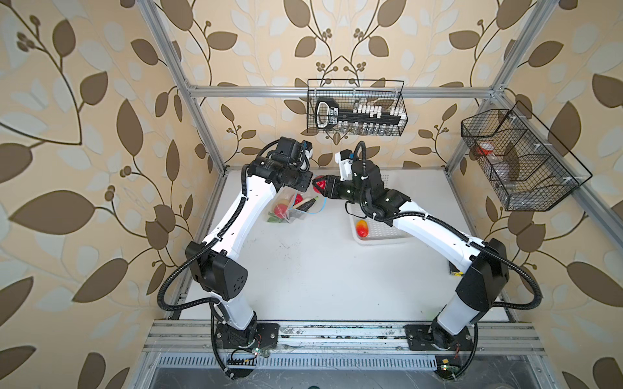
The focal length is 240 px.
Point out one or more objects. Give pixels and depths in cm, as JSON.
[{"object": "side wire basket", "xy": [509, 150], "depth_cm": 82.0}, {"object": "black tool in basket", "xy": [362, 120], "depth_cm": 84.4}, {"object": "red white item in basket", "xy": [486, 148], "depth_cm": 81.7}]
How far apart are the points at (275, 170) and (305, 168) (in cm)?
16.4
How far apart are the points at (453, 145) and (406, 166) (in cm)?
23.3
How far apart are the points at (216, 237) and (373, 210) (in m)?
0.353
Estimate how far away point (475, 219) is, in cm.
107.8
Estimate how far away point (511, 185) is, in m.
0.734
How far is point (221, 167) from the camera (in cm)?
123.0
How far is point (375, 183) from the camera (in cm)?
59.0
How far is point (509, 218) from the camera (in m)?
0.882
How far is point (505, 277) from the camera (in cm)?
48.0
